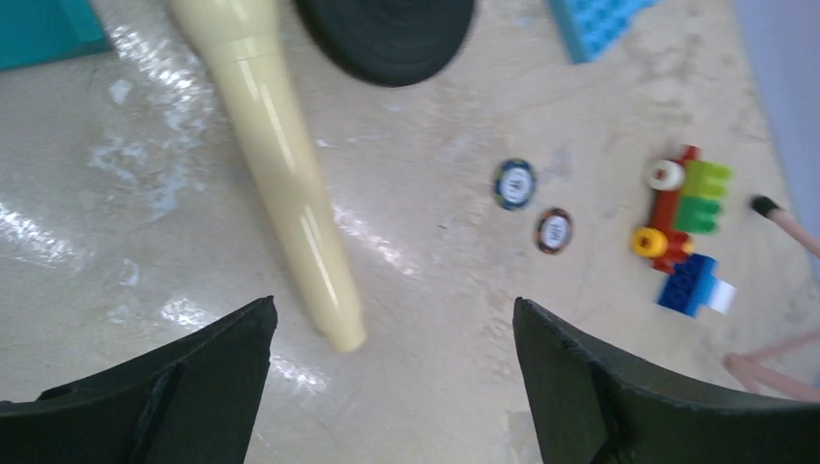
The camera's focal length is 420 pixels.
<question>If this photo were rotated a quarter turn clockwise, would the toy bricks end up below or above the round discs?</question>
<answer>below</answer>
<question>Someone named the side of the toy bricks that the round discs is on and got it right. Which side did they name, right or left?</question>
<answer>left</answer>
